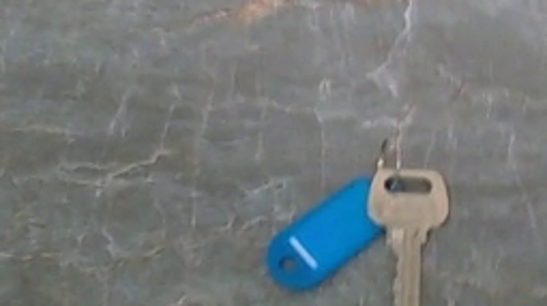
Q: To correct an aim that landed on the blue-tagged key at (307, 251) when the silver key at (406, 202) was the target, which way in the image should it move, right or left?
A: right
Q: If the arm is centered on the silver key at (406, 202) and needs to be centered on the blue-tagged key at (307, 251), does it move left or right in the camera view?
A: left
